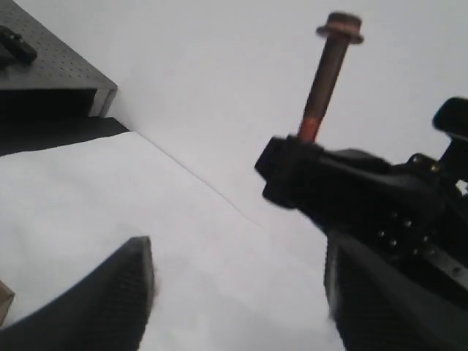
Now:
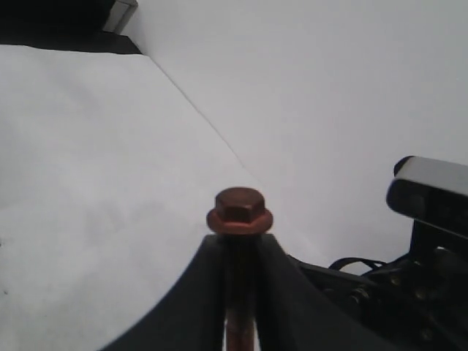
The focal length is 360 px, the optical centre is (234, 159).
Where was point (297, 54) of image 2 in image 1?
[271, 105]
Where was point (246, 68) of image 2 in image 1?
[227, 125]
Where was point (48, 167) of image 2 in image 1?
[66, 262]
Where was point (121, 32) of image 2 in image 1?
[106, 115]
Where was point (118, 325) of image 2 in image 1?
out of view
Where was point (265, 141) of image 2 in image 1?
[259, 188]
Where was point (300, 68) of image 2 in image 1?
[277, 117]
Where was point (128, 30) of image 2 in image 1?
[112, 111]
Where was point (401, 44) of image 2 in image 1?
[362, 81]
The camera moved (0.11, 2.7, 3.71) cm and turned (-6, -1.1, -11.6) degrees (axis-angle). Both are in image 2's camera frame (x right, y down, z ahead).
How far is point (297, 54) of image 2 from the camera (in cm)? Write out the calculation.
In image 1: (271, 105)
Lens distortion: small
Corrected for the turn = (271, 105) rotated by (6, 1.1, 11.6) degrees = (293, 75)
Disparity in y = 75 - 54 = 21 px
Pixels from centre = 75 - 159 = -84 px
Depth = (focal length * move down - pixels from centre * move ahead) / disparity = (360 * 2.7 - (-84) * 3.71) / 21 = (972 - (-311.64)) / 21 = 1283.64 / 21 = 61.1 cm
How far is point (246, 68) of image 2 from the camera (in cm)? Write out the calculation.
In image 1: (227, 125)
Lens distortion: small
Corrected for the turn = (227, 125) rotated by (6, 1.1, 11.6) degrees = (245, 87)
Disparity in y = 87 - 68 = 19 px
Pixels from centre = 87 - 159 = -72 px
Depth = (focal length * move down - pixels from centre * move ahead) / disparity = (360 * 2.7 - (-72) * 3.71) / 19 = (972 - (-267.12)) / 19 = 1239.12 / 19 = 65.2 cm
